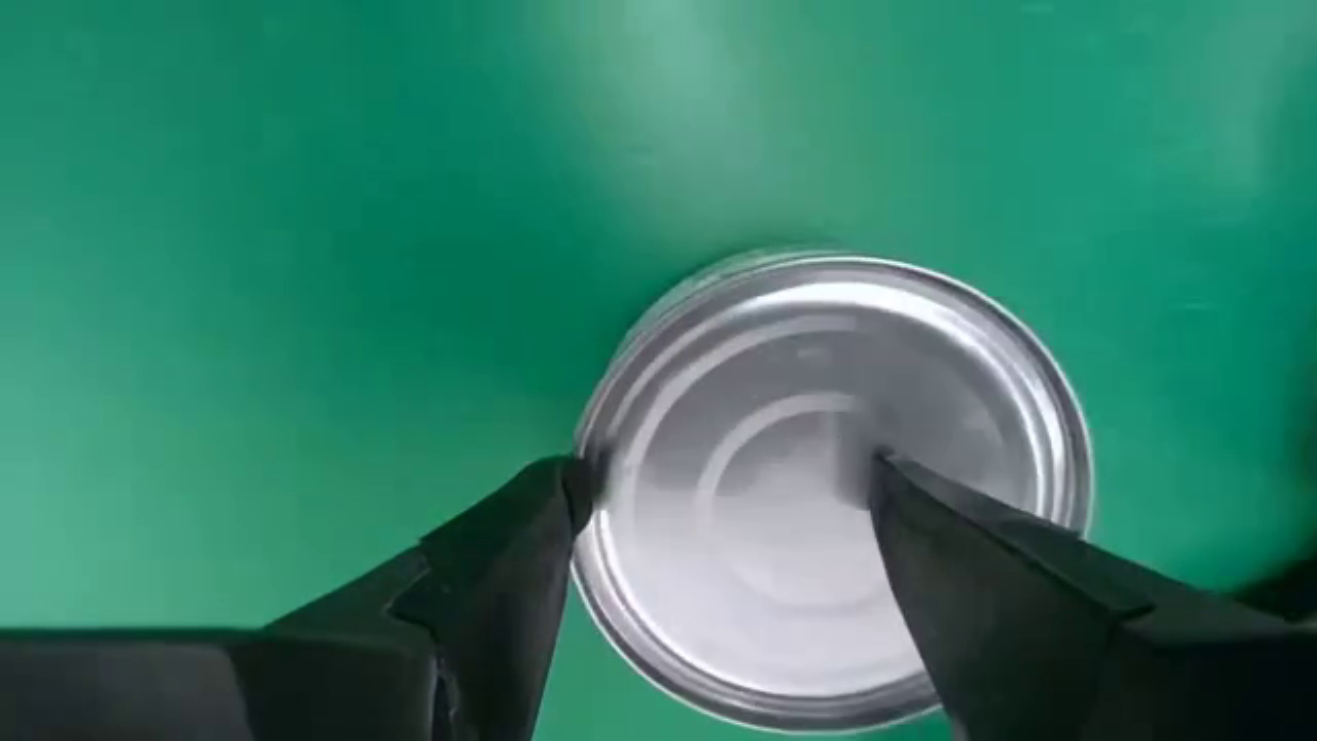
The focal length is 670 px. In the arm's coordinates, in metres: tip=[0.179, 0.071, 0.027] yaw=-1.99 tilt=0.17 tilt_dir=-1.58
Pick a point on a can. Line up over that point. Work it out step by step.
Can: at (836, 484)
Spot straight below the gripper: (723, 468)
Offset right in the picture: about 0.020 m
Offset up in the picture: about -0.003 m
Picture right, in the arm's axes = (cos(yaw), sin(yaw)) = (cos(-1.99), sin(-1.99)) = (-0.407, -0.913)
Picture up, in the arm's axes = (-sin(yaw), cos(yaw)) = (0.913, -0.407)
Move = offset right * picture right + offset up * picture up = 0.020 * (-0.407, -0.913) + (-0.003) * (0.913, -0.407) = (-0.011, -0.017) m
Goal = tip + move = (0.179, 0.071) + (-0.011, -0.017) = (0.168, 0.054) m
Distance to move = sqrt((-0.011)^2 + (-0.017)^2) = 0.02025 m
Lined up before moving (within 0.02 m)? 0.02025 >= 0.02, so no
